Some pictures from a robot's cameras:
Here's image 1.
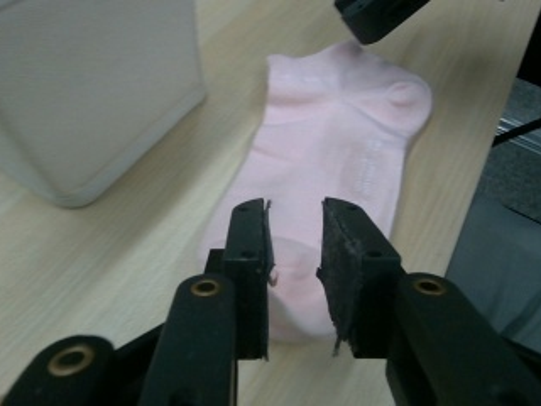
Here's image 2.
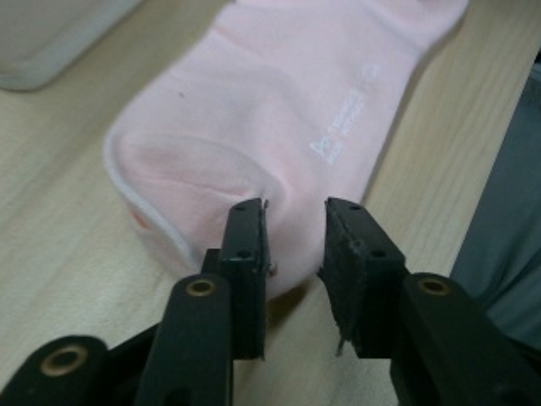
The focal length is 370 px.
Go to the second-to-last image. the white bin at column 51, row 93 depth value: 5.0 in
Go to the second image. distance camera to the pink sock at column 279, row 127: 4.7 in
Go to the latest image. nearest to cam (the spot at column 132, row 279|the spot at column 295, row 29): The spot at column 132, row 279
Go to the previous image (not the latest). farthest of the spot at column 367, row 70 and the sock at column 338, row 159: The spot at column 367, row 70
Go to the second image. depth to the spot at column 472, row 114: 6.1 in
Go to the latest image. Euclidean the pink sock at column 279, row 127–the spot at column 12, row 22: 3.6 in
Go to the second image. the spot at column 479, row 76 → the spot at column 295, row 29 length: 3.3 in
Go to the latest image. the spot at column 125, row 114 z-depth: 5.0 in
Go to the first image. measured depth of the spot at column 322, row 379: 5.8 in
